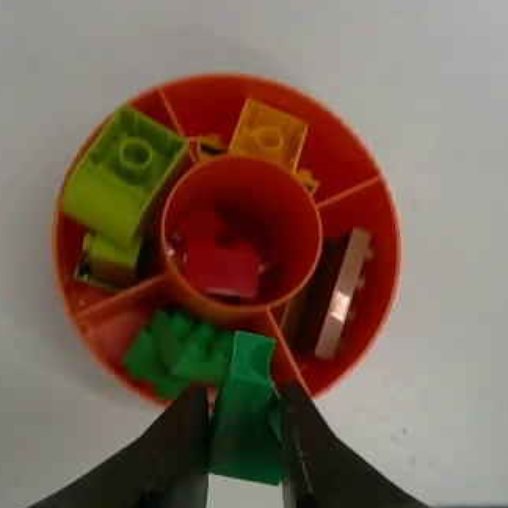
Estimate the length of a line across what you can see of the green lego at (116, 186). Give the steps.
Actual size ≈ 5.1 cm
Edge pixels: (91, 229), (156, 122)
Apparent size = √((156 − 91)² + (229 − 122)²) = 125 px
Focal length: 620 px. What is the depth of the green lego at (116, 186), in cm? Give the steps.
Depth = focal length × actual size / apparent size = 620 × 5.1 / 125 = 25.3 cm
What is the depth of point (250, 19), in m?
0.37
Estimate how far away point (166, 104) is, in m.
0.27
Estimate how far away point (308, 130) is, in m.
0.28
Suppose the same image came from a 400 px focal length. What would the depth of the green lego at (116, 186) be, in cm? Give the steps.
Depth = focal length × actual size / apparent size = 400 × 5.1 / 125 = 16.3 cm
